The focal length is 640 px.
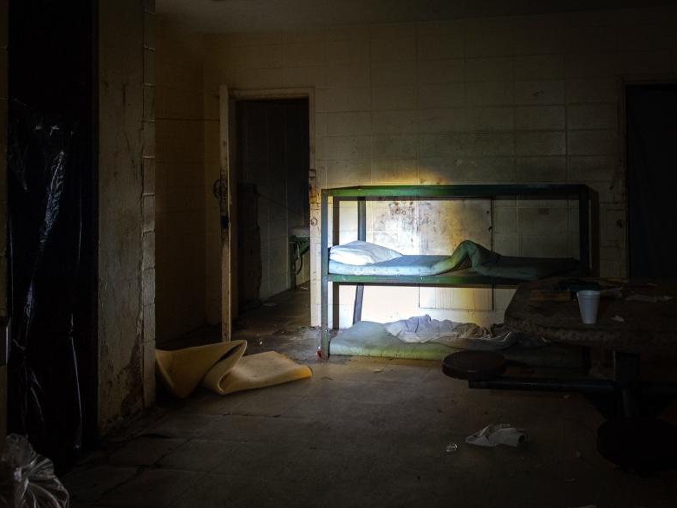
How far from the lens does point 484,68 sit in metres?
5.36

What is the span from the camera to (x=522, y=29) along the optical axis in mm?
5266

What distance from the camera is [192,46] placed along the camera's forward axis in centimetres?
587

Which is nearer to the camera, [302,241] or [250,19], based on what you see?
[250,19]

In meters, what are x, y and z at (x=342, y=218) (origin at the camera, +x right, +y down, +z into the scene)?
(0.04, -0.32, 5.77)

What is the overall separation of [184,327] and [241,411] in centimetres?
220

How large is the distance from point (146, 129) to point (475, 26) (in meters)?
3.11

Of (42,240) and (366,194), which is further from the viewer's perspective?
(366,194)

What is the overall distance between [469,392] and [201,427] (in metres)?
1.61

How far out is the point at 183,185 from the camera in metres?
5.67

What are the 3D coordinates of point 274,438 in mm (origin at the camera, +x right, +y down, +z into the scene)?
(-322, 926, 3250)

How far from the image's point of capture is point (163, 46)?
5484 mm

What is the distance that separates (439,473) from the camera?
2.78 meters

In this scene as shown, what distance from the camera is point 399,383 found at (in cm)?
417

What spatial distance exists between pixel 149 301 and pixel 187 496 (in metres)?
1.28

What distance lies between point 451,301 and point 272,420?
7.97 feet

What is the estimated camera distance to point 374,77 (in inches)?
220

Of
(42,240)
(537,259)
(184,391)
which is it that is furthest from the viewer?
(537,259)

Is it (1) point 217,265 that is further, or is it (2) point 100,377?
(1) point 217,265

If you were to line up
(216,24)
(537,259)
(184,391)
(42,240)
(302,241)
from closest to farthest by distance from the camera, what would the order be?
(42,240) < (184,391) < (537,259) < (216,24) < (302,241)

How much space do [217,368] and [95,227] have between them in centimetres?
126

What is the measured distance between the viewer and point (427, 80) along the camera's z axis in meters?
5.49

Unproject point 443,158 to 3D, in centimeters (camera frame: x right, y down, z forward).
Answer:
(90, -82, 547)
